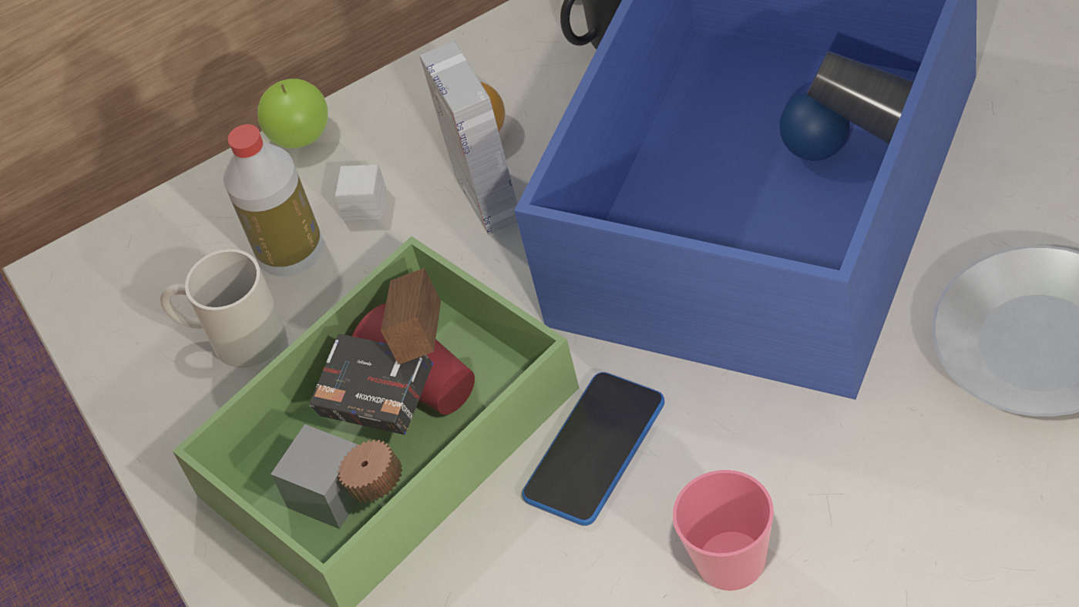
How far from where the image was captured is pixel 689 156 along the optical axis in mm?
2002

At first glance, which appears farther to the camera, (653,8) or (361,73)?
(361,73)

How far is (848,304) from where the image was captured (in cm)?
169.3

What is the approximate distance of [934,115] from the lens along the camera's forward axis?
6.090 feet

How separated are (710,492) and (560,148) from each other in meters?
0.341

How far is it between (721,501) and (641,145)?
450 mm

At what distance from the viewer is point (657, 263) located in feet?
5.750

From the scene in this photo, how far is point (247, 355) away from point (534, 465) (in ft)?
1.004

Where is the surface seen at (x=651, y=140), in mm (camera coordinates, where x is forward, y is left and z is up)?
(2023, -111, 161)

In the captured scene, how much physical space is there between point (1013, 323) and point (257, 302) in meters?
0.685

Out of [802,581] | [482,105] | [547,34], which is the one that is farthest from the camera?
[547,34]

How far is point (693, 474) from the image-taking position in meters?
1.782

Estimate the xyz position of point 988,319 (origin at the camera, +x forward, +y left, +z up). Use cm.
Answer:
(182.6, -40.1, -1.4)

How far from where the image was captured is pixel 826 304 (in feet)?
5.595

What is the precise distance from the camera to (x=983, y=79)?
2005 mm

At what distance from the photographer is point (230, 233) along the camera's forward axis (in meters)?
2.042
